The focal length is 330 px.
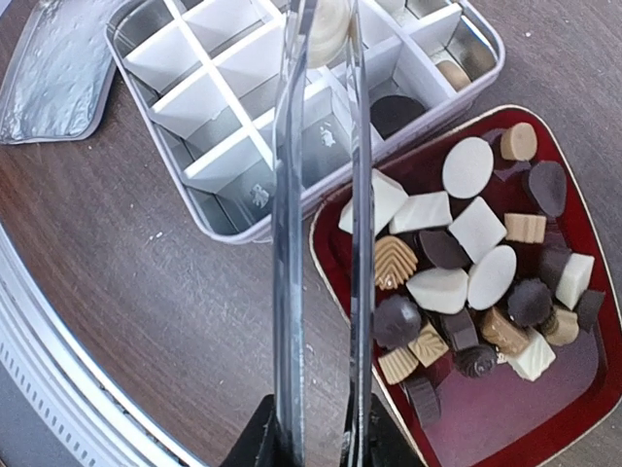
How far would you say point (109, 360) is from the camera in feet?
0.692

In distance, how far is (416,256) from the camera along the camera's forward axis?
0.591 ft

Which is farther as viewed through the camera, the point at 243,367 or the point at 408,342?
the point at 243,367

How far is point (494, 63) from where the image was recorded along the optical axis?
0.143m

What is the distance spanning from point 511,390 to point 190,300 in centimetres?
22.9

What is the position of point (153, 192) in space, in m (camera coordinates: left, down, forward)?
(0.113, -0.027, 0.209)

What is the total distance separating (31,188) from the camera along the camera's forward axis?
0.224 m

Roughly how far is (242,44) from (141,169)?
11.8 cm

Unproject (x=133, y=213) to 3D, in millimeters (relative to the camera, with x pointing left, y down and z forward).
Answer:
(130, -13, 210)

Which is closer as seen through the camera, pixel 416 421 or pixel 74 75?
pixel 416 421

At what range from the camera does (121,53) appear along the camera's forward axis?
169 millimetres

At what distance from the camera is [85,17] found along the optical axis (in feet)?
0.727

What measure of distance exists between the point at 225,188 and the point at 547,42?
0.266m

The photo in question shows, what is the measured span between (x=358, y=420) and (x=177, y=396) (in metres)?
0.195

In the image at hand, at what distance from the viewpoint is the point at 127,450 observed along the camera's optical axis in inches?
8.17

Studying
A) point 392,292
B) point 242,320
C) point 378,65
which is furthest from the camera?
point 242,320

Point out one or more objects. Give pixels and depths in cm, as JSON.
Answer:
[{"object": "red tray", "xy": [563, 418], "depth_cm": 17.4}]

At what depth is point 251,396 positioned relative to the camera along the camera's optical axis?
0.199m
